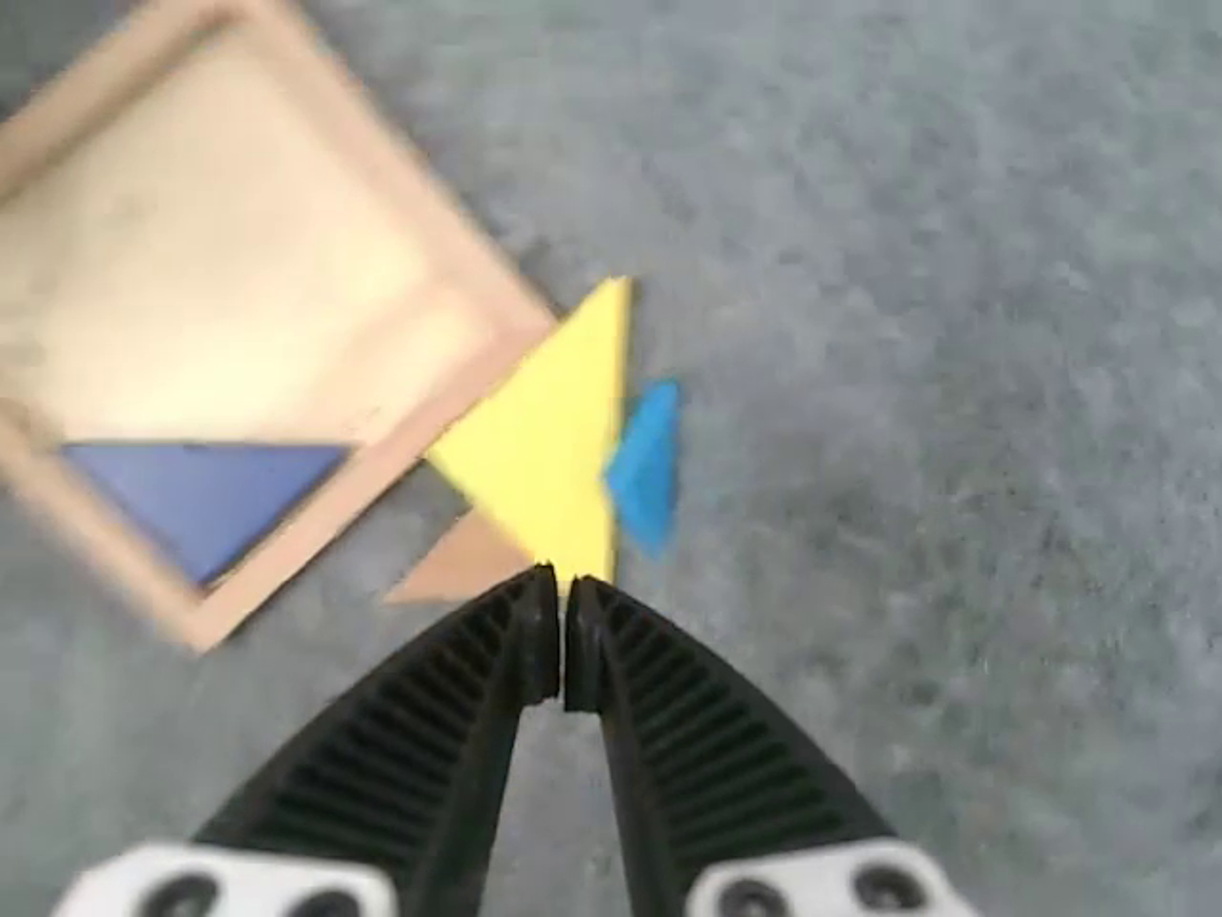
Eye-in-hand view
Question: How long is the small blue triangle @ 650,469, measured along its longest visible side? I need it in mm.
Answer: 45

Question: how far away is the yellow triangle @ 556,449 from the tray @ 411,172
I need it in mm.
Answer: 79

